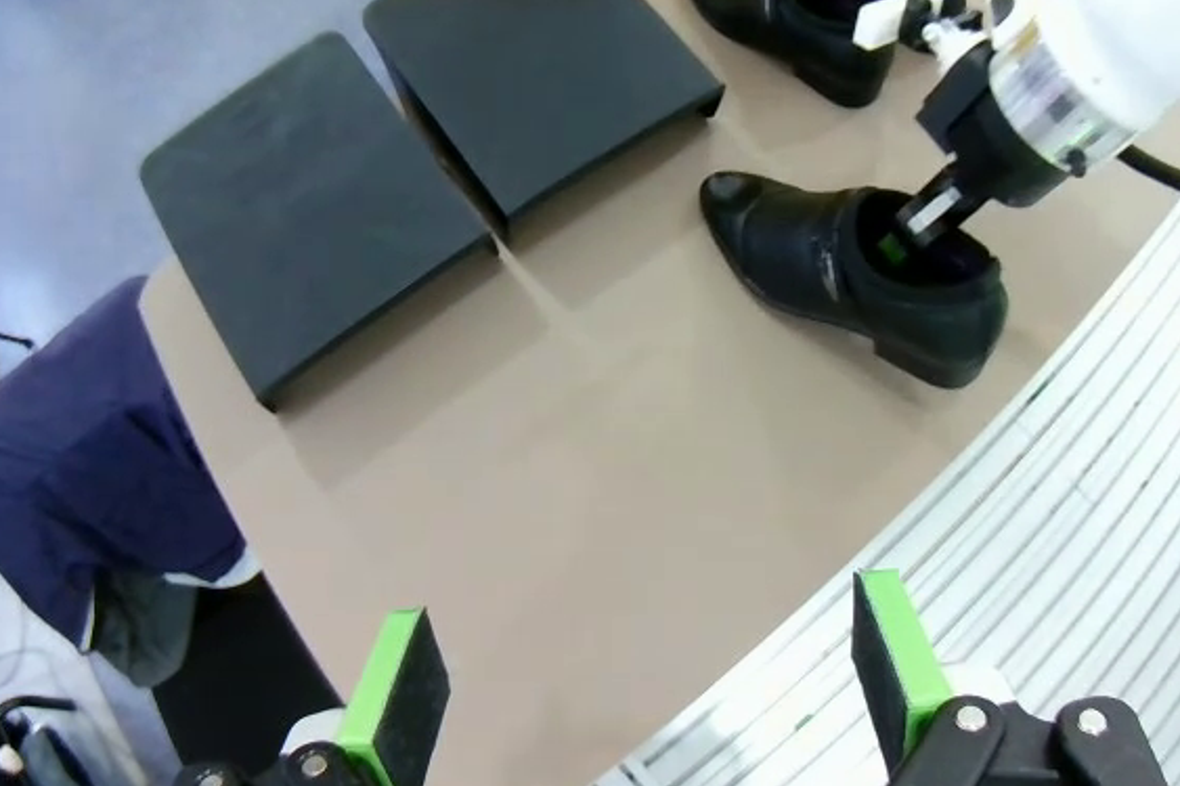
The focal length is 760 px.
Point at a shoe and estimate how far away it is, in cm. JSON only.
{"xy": [841, 263], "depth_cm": 49.7}
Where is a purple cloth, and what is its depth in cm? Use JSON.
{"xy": [76, 453], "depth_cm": 80.9}
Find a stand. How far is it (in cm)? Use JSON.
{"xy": [445, 137], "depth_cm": 56.7}
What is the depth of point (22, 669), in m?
1.387
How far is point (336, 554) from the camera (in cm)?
52.9
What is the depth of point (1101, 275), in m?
0.591
